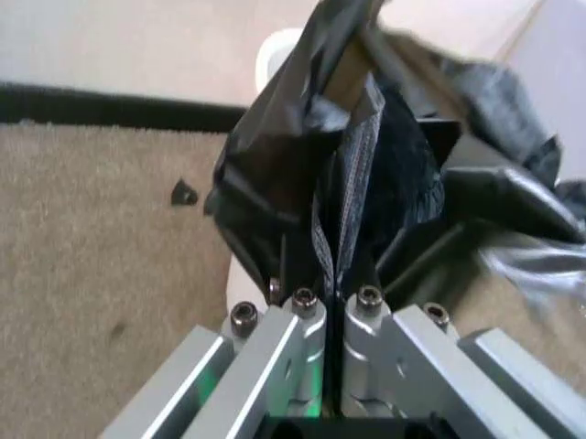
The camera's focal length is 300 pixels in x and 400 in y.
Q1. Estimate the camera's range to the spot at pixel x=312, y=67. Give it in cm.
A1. ~13 centimetres

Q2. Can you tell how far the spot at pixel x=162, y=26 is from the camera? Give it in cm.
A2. ~47 centimetres

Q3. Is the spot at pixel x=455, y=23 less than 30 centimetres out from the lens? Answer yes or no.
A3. no

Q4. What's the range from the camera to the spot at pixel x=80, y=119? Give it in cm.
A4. ~50 centimetres

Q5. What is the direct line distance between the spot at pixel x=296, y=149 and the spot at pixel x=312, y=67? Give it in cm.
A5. ~3 centimetres

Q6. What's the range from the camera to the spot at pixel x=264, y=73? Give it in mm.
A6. ~266 millimetres

